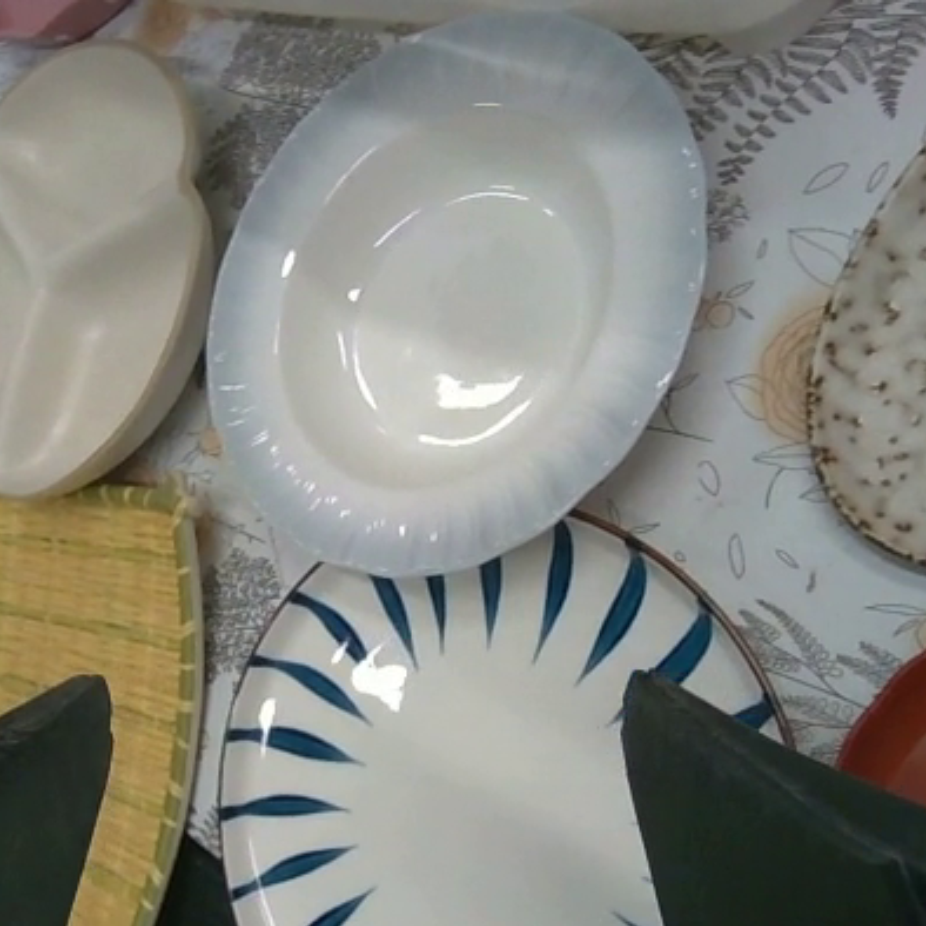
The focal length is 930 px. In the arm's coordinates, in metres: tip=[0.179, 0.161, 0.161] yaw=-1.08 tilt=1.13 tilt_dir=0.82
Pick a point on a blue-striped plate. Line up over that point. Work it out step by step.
Blue-striped plate: at (450, 922)
Where the gripper would land: (658, 705)
Error right in the picture ~ -0.071 m
Error up in the picture ~ -0.069 m
Picture right, in the arm's axes = (cos(yaw), sin(yaw)) = (cos(-1.08), sin(-1.08)) = (0.471, -0.882)
Picture up, in the arm's axes = (-sin(yaw), cos(yaw)) = (0.882, 0.471)
Move = error right * picture right + error up * picture up = -0.071 * (0.471, -0.882) + (-0.069) * (0.882, 0.471) = (-0.094, 0.030) m
Goal = tip + move = (0.179, 0.161) + (-0.094, 0.030) = (0.085, 0.191) m
Length of the move = sqrt((-0.094)**2 + 0.030**2) = 0.099 m
Lined up already (within 0.02 m)? 0.099 >= 0.02, so no
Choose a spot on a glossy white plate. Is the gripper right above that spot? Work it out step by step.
Glossy white plate: at (459, 283)
Where the gripper would land: (658, 705)
Error right in the picture ~ -0.058 m
Error up in the picture ~ 0.143 m
Picture right, in the arm's axes = (cos(yaw), sin(yaw)) = (cos(-1.08), sin(-1.08)) = (0.471, -0.882)
Picture up, in the arm's axes = (-sin(yaw), cos(yaw)) = (0.882, 0.471)
Move = error right * picture right + error up * picture up = -0.058 * (0.471, -0.882) + 0.143 * (0.882, 0.471) = (0.099, 0.119) m
Goal = tip + move = (0.179, 0.161) + (0.099, 0.119) = (0.278, 0.280) m
Length of the move = sqrt(0.099**2 + 0.119**2) = 0.155 m
Lined up (within 0.02 m)? 0.155 >= 0.02, so no
